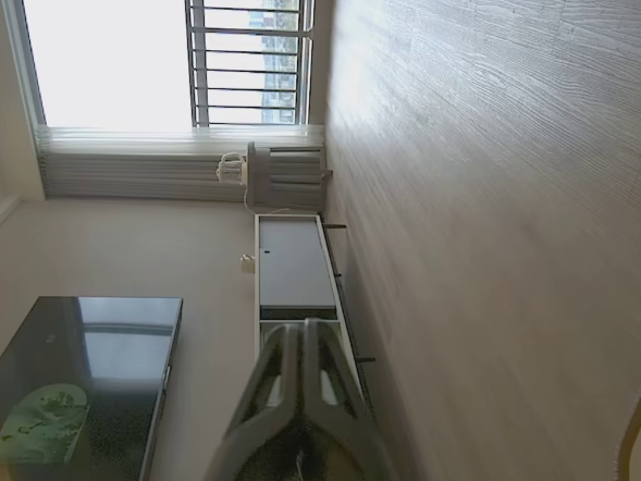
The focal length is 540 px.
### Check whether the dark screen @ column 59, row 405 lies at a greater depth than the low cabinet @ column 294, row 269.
no

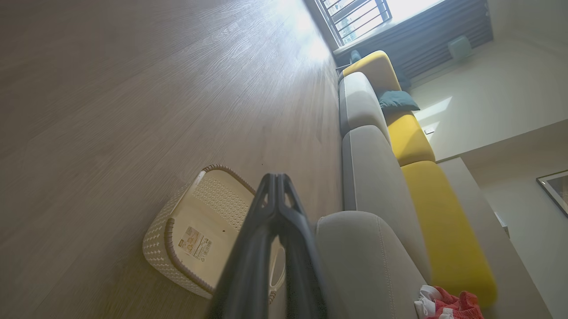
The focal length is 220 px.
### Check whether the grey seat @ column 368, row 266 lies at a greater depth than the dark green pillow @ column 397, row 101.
no

